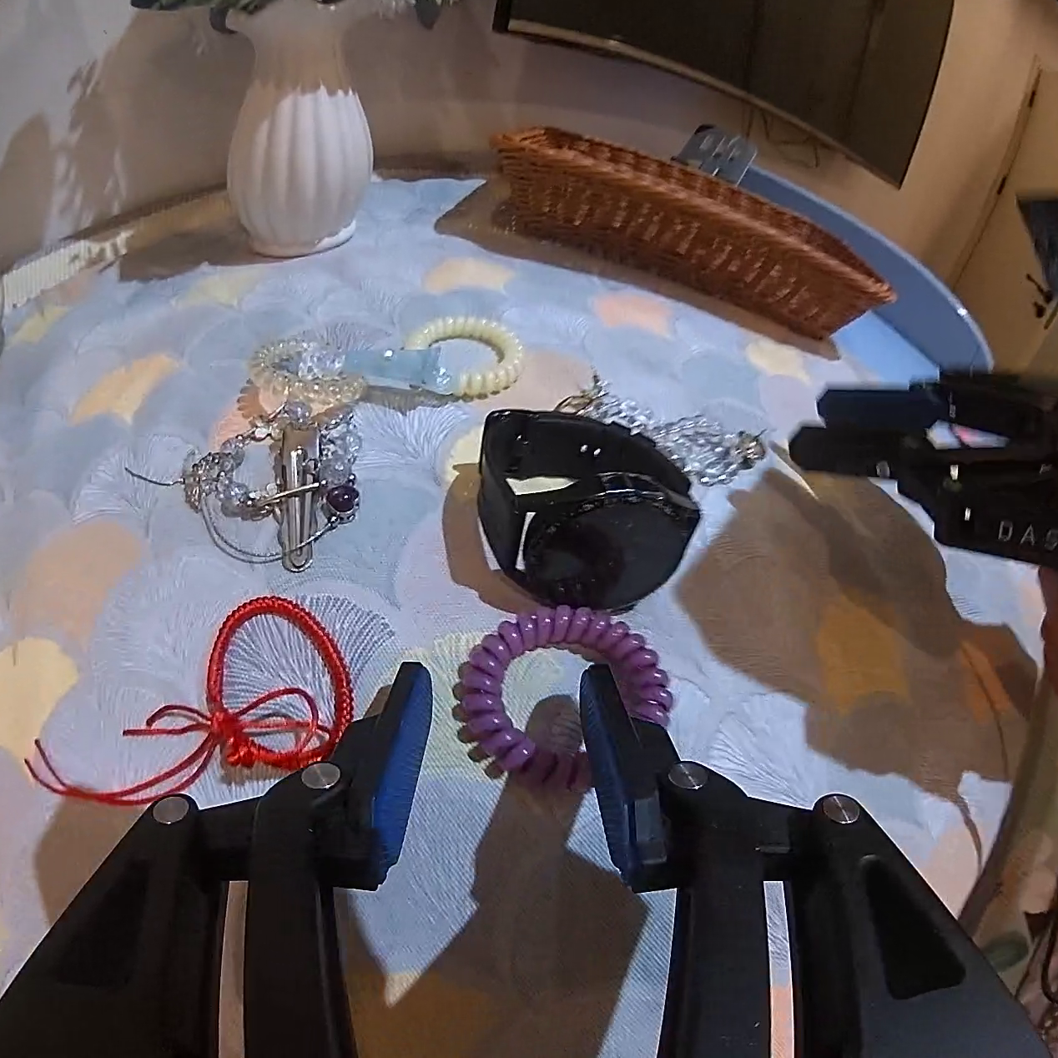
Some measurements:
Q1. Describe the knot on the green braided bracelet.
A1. The braided bracelet is red, with a bow-like knot.

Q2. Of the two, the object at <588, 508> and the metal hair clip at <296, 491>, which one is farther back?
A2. The metal hair clip

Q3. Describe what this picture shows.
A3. A black gripper is over a table with a patterned pastel cloth, holding coiled hair ties, bracelets and other jewelry, a hair clip, a shiny black object, a wicker basket and a white vase, with a second gripper at the right.

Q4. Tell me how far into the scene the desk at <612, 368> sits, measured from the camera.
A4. 22.7 centimeters

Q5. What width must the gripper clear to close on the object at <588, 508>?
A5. 6.3 centimeters

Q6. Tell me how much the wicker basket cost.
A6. Can't tell its price from the photo.

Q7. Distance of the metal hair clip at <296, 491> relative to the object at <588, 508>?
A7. 9.5 centimeters

